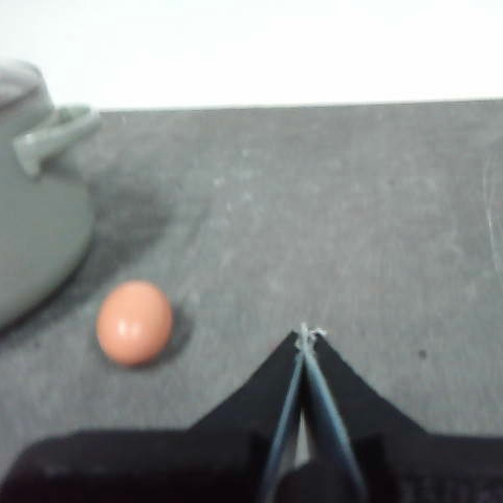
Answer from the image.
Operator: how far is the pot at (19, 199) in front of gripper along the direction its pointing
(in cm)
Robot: ~16.6 cm
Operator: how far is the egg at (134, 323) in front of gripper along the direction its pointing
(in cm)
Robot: ~12.6 cm
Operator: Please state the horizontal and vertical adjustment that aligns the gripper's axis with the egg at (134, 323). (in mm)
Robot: 101 mm to the left, 66 mm down
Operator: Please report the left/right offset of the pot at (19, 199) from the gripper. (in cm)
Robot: 17.6 cm to the left
